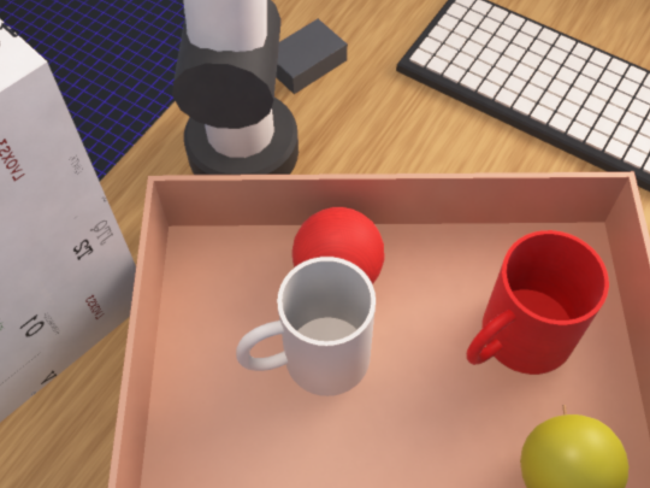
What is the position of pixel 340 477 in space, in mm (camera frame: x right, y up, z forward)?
(11, -176, 624)

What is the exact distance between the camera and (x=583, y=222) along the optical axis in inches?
28.85

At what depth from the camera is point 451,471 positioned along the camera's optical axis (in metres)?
0.625

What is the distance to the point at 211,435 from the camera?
641 mm

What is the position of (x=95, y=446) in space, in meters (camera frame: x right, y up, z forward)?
(-0.176, -0.156, 0.641)

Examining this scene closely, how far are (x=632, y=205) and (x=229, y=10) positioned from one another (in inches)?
13.99

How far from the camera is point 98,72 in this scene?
74.05 inches

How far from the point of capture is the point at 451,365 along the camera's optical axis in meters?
0.667

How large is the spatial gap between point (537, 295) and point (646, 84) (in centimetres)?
26.1

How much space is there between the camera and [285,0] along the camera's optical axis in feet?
2.884

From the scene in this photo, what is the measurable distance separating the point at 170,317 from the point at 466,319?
24.8 centimetres

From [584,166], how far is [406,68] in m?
0.198

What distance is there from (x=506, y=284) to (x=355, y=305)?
120mm

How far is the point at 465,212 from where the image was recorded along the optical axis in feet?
2.356

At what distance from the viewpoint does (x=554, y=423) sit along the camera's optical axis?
1.902 feet

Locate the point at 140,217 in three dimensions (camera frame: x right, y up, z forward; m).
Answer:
(-0.166, 0.024, 0.744)

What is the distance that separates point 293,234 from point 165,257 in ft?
0.370

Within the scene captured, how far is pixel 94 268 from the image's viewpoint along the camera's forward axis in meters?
0.610
